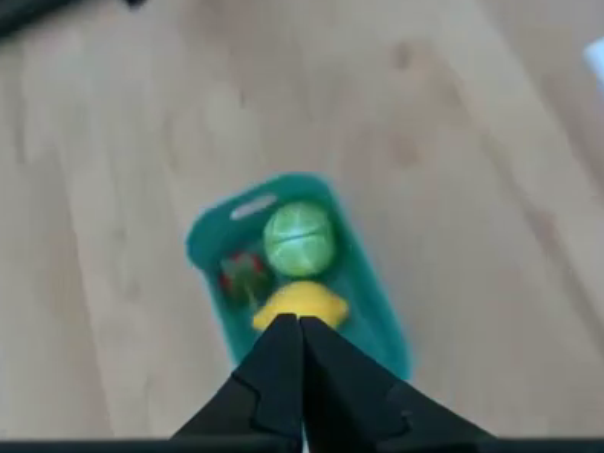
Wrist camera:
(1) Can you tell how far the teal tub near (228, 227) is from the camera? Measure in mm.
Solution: around 340 millimetres
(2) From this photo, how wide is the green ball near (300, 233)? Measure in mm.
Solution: around 48 millimetres
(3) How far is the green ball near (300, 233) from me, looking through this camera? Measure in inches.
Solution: around 12.7 inches
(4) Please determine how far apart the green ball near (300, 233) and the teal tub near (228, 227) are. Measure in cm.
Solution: around 5.1 centimetres
